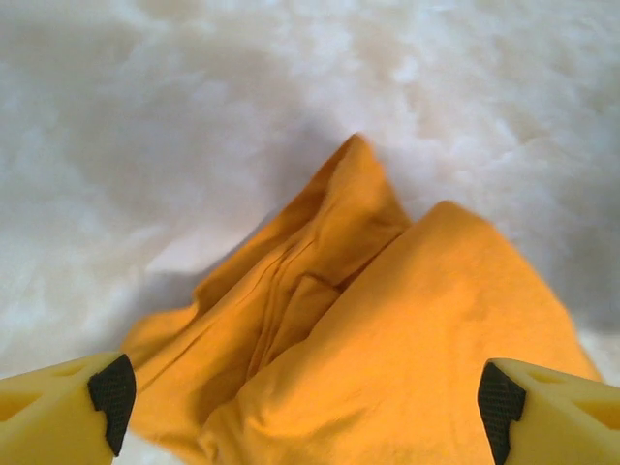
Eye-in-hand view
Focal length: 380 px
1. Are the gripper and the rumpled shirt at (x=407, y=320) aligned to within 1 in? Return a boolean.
false
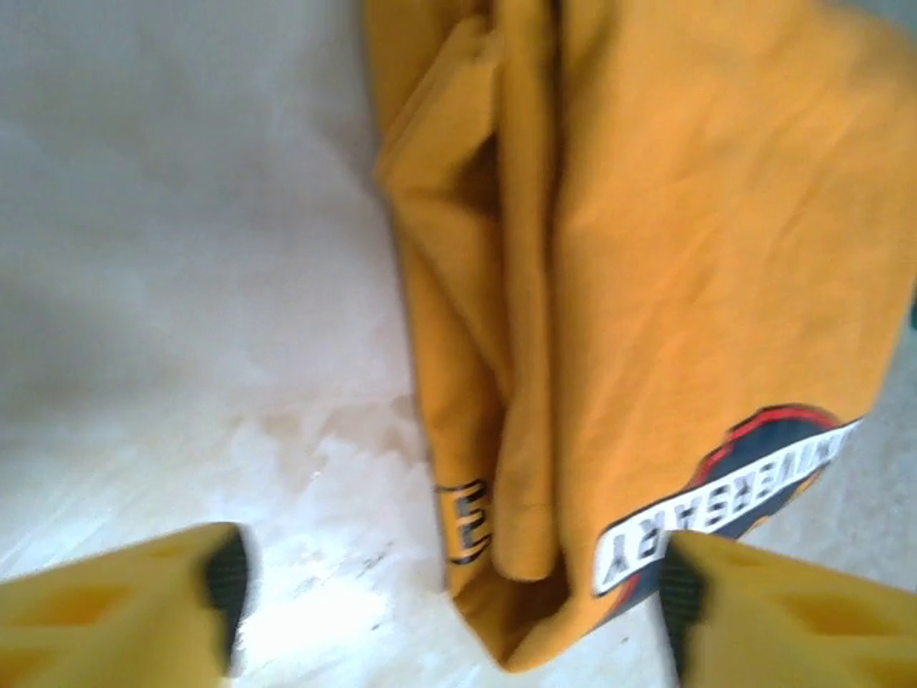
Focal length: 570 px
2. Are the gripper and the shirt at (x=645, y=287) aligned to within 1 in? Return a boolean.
false
